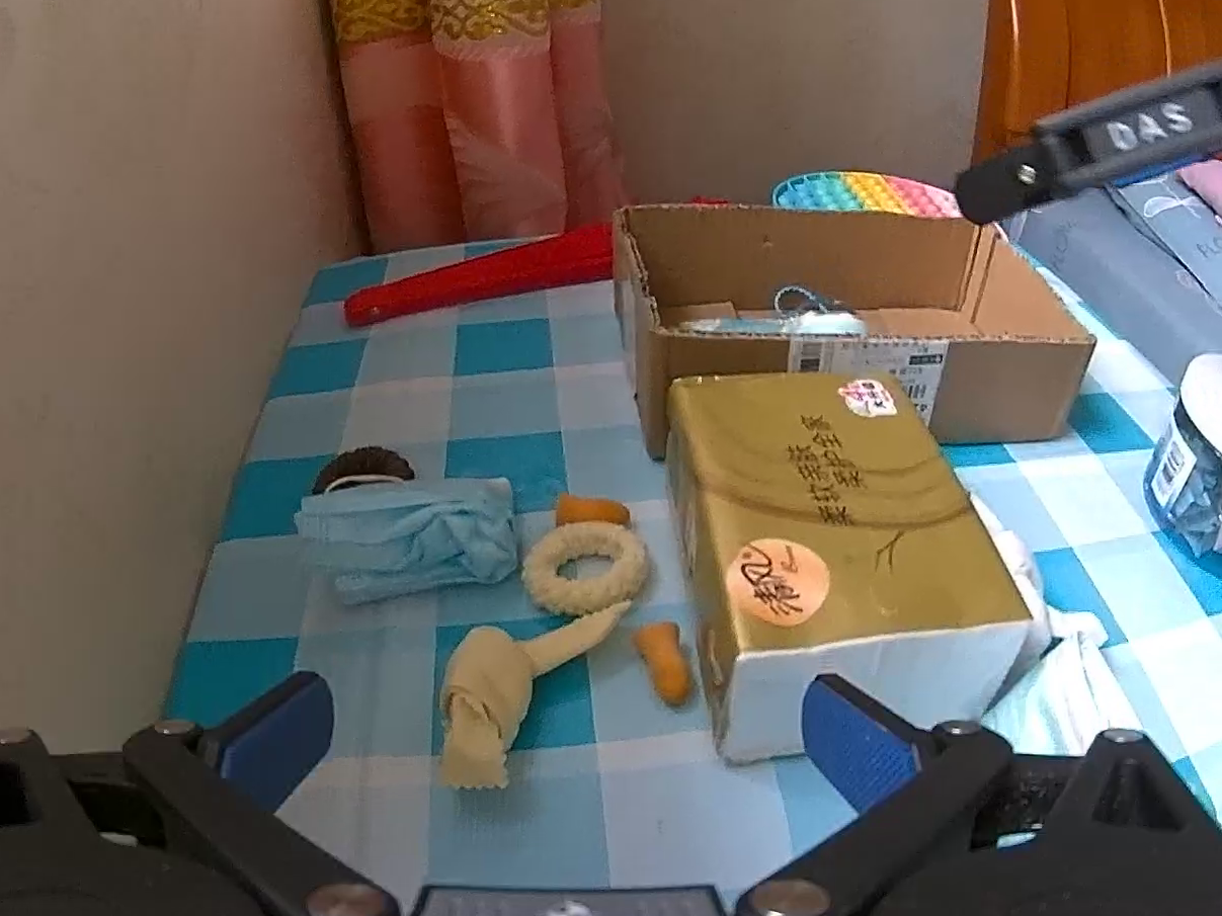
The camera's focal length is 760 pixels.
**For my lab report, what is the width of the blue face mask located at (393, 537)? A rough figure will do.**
~4 centimetres

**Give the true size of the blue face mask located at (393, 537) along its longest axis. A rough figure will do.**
~8 centimetres

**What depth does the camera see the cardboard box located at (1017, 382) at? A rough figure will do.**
~31 centimetres

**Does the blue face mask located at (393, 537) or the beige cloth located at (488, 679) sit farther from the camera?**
the blue face mask

